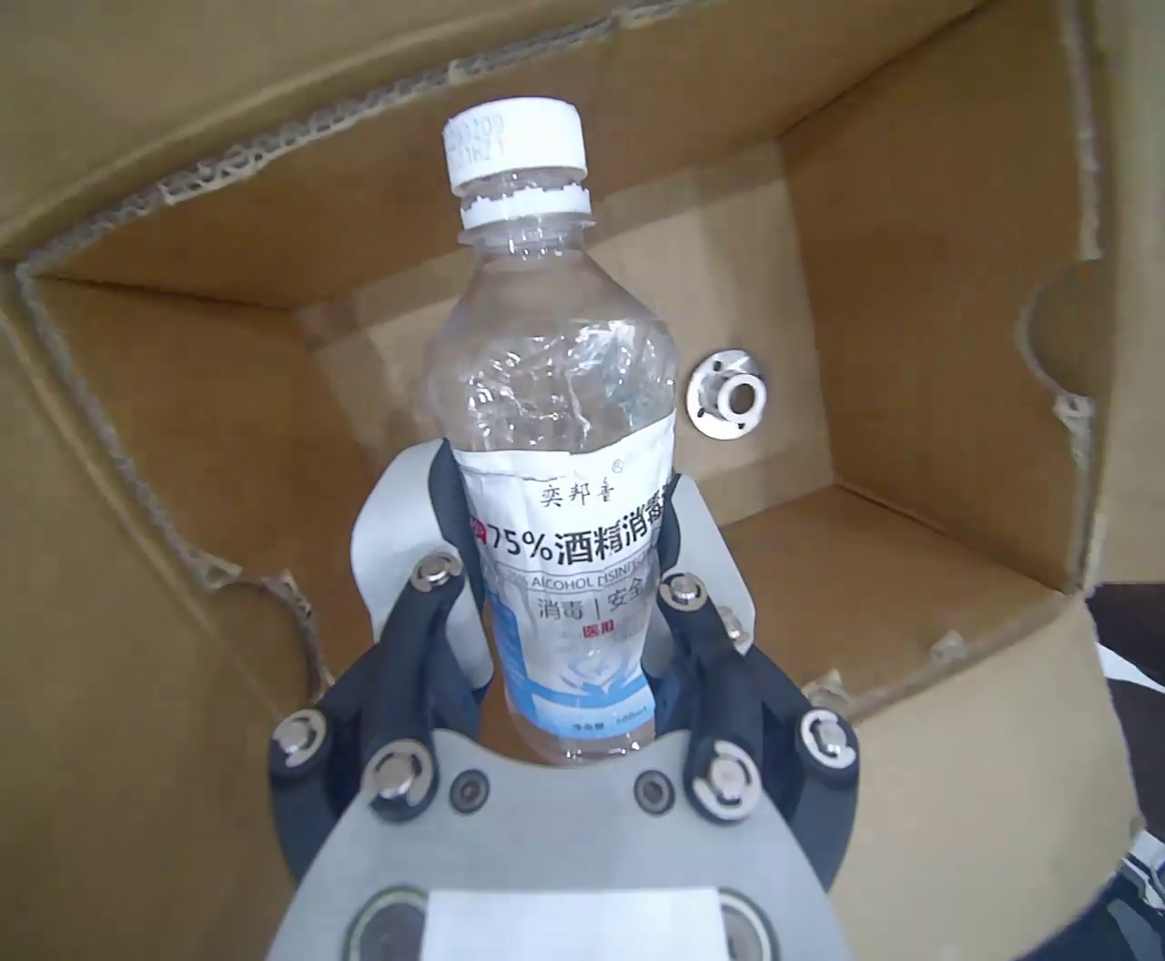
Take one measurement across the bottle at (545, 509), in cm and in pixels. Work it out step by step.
Actual size ≈ 18.8 cm
Endpoints: (535, 750), (563, 101)
Apparent size = √((563 − 535)² + (750 − 101)²) = 650 px
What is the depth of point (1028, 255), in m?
0.154
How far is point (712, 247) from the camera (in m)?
0.265
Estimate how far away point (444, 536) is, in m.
0.105
